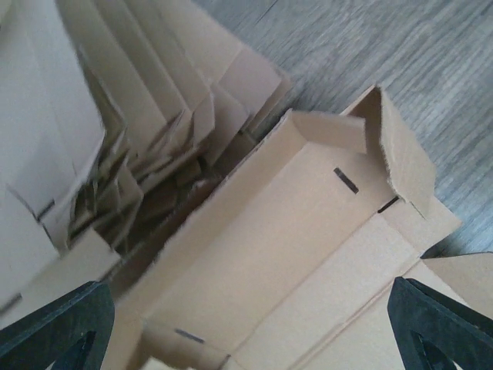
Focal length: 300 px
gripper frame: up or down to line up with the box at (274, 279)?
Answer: down
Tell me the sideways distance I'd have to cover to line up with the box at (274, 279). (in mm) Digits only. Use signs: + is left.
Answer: -20
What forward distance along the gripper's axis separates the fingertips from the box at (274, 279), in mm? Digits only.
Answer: 122
